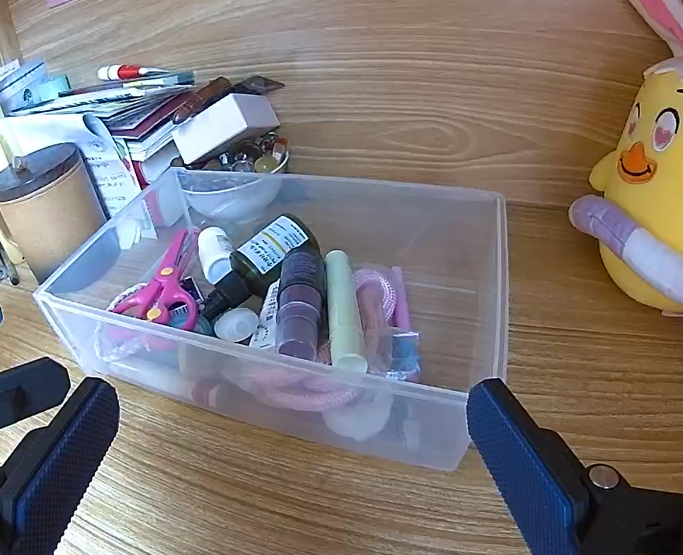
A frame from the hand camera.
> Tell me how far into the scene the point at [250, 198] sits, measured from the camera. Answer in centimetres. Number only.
33
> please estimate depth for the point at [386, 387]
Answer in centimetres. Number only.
17
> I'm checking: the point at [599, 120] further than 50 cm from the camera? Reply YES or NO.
NO
